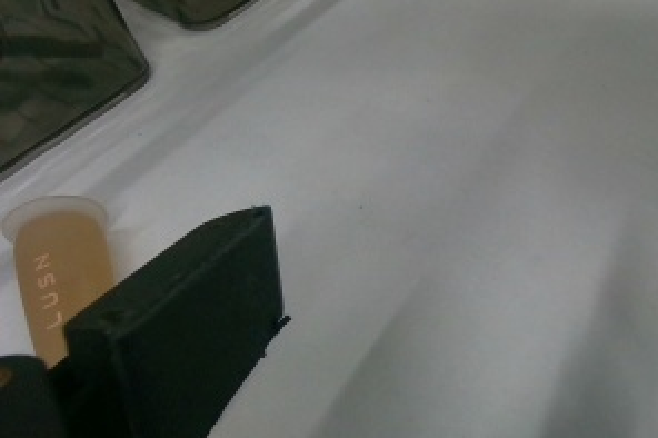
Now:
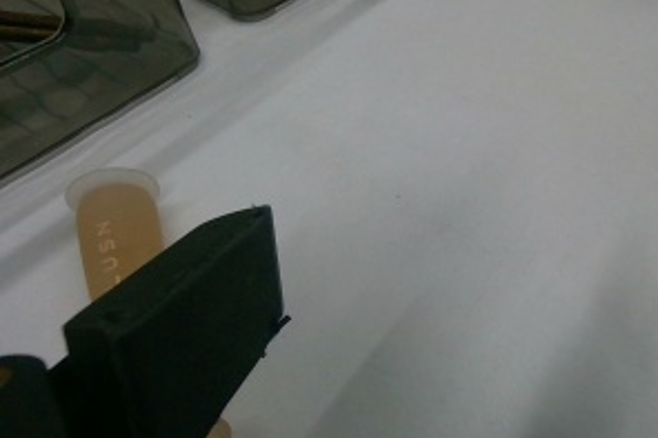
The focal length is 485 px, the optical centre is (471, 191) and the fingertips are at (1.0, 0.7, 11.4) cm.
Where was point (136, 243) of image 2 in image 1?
[79, 275]
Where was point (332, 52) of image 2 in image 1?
[288, 58]
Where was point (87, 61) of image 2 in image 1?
[25, 81]
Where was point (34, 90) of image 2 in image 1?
out of view
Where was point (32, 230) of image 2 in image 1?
out of view
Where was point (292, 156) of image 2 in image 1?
[250, 170]
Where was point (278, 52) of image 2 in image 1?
[232, 61]
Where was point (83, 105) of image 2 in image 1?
[23, 129]
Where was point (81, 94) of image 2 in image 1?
[20, 117]
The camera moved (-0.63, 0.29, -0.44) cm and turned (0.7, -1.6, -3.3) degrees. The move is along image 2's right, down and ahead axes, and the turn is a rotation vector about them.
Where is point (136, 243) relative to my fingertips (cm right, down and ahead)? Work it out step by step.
Same point in image 1: (79, 275)
Lens distortion: small
Corrected for the turn = (79, 275) rotated by (-0.7, 1.6, 3.3) degrees = (96, 257)
Shift in x = 96 - 136 = -40 px
Pixels from centre = 96 - 471 = -375 px
Depth = (focal length * move right - pixels from centre * move ahead) / shift = (485 * (-0.63) - (-375) * (-0.44)) / (-40) = (-305.55 - 165) / (-40) = -470.55 / (-40) = 11.8 cm
Right of the camera ~ -8.3 cm
Down from the camera ~ 1.3 cm
Offset = (right, down, depth) - fingertips = (-8.3, 1.3, 11.8) - (1.0, 0.7, 11.4) = (-9.3, 0.6, 0.4) cm
Would closing now pinch that exact spot? no
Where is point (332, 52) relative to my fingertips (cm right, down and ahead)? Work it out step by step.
Same point in image 1: (288, 58)
Lens distortion: small
Corrected for the turn = (288, 58) rotated by (-0.7, 1.6, 3.3) degrees = (312, 56)
Shift in x = 312 - 332 = -20 px
Pixels from centre = 312 - 471 = -159 px
Depth = (focal length * move right - pixels from centre * move ahead) / shift = (485 * (-0.63) - (-159) * (-0.44)) / (-20) = (-305.55 - 69.96) / (-20) = -375.51 / (-20) = 18.8 cm
Right of the camera = (x - centre x) * depth / focal length = (332 - 471) * 18.8 / 485 = -5.4 cm
Down from the camera = (y - centre y) * depth / focal length = (52 - 191) * 18.8 / 485 = -5.4 cm
Offset = (right, down, depth) - fingertips = (-5.4, -5.4, 18.8) - (1.0, 0.7, 11.4) = (-6.4, -6.1, 7.4) cm
Would closing now pinch that exact spot? no
